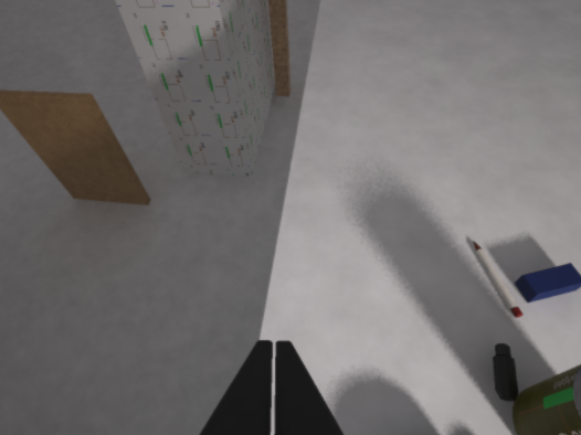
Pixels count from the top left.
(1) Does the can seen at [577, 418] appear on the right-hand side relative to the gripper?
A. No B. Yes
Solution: B
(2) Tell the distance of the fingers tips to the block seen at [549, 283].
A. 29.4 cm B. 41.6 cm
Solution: B
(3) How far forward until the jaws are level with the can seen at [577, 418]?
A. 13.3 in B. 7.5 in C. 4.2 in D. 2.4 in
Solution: C
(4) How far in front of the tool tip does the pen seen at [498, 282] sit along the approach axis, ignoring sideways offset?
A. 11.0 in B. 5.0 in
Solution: A
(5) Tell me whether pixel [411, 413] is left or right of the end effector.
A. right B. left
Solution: A
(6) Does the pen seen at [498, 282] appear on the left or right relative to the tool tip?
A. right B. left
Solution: A
